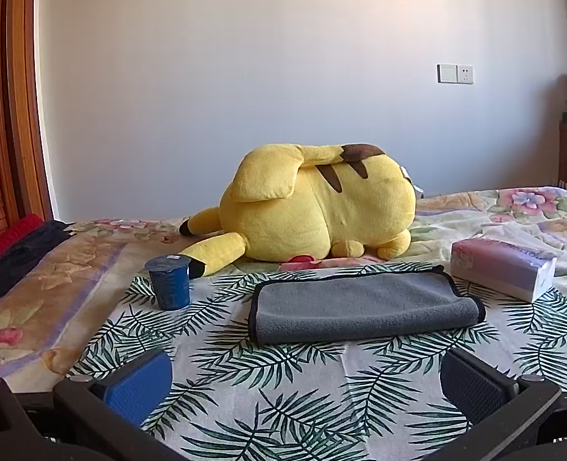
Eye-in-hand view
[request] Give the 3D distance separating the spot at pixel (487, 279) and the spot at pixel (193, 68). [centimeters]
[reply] ~153.0 cm
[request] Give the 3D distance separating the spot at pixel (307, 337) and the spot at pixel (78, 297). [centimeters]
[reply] ~40.9 cm
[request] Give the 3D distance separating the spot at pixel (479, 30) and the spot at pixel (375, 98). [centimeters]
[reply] ~61.3 cm
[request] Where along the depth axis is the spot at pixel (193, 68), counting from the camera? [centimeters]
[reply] ~169.4 cm
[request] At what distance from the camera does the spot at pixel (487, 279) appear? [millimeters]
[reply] ~581 mm
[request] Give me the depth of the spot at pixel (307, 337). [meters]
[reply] ~0.480 m
